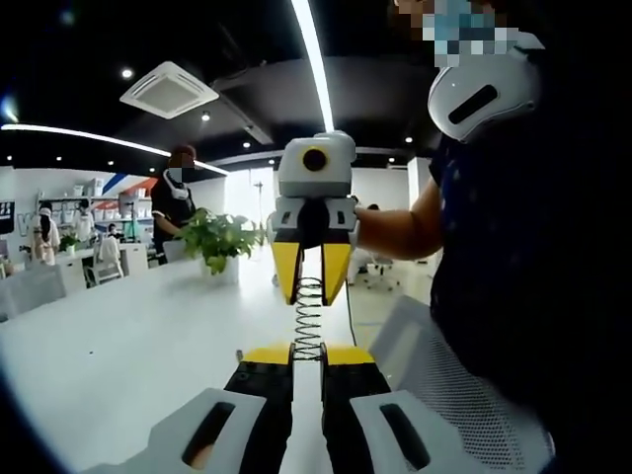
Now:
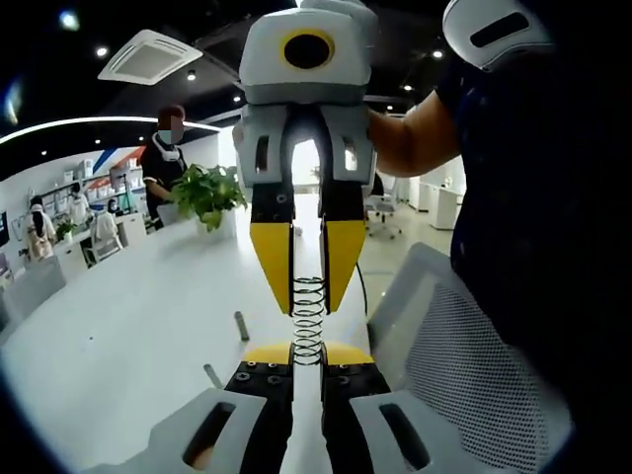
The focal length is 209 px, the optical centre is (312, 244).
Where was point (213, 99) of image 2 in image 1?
[224, 142]
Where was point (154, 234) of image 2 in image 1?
[158, 268]
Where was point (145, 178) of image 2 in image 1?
[154, 211]
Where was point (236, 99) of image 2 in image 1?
[246, 145]
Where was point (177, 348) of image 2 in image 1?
[177, 375]
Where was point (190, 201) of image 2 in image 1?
[197, 243]
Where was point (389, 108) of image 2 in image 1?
[391, 160]
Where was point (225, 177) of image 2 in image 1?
[232, 225]
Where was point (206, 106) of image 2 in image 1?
[217, 148]
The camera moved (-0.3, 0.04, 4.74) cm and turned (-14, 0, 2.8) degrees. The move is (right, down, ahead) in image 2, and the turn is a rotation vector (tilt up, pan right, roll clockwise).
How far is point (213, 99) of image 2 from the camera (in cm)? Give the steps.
Match in image 1: (224, 142)
Lens distortion: too large to triangulate
Estimated depth ≈ 358.6 cm
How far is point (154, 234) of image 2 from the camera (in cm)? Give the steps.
Match in image 1: (158, 268)
Lens distortion: too large to triangulate
Estimated depth ≈ 104.4 cm
